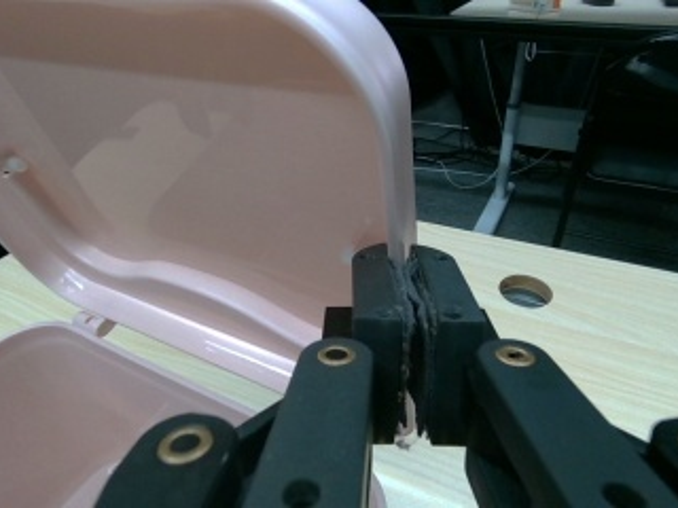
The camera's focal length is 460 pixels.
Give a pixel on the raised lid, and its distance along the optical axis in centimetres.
(176, 180), 19 cm

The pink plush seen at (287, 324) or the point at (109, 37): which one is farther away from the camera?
pink plush not found

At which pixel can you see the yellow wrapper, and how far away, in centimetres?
yellow wrapper not visible

